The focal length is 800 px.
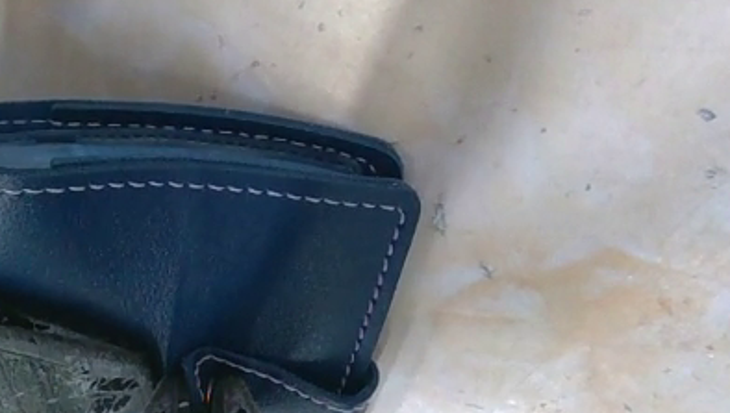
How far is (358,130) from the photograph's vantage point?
13.0cm

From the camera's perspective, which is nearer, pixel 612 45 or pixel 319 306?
pixel 612 45

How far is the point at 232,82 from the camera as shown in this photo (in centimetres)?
13.1

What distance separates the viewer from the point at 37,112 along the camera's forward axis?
4.63 inches

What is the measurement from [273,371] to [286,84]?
4.9cm

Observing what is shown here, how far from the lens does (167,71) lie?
0.134m

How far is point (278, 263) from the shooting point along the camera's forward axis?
0.129m

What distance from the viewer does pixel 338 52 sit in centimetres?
12.4

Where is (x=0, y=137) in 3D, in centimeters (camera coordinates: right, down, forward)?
(-5.4, -1.0, 11.3)

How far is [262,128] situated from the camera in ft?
0.422

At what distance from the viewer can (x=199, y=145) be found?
121 millimetres

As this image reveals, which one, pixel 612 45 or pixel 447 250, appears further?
pixel 447 250

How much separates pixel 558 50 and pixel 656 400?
0.062 m

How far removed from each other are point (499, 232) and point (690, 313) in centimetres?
3.1

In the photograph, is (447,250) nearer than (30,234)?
No

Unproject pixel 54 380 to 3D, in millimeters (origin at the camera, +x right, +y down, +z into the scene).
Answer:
(-50, 28, 121)

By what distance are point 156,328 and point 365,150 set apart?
0.146 feet

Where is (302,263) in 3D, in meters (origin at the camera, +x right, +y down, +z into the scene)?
(-0.010, 0.009, 0.130)

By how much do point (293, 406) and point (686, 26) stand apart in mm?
85

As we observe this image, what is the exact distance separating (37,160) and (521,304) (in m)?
0.081

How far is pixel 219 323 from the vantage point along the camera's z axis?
0.132 meters
